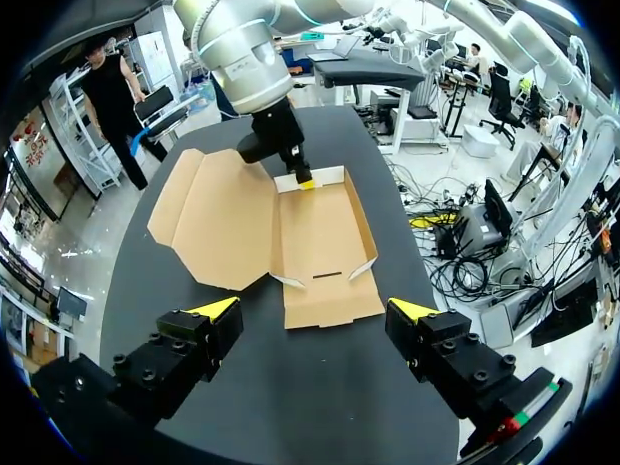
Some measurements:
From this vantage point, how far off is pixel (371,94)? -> About 72.2 inches.
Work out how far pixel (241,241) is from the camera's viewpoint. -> About 11.1 inches from the camera.
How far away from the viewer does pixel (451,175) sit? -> It's 58.1 inches away.
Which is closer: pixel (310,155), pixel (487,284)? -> pixel (310,155)
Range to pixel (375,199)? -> Depth: 15.4 inches.
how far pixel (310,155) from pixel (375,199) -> I get 7.8 inches.
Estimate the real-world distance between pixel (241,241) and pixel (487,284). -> Around 47.7 inches.
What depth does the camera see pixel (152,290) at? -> Around 12.6 inches.
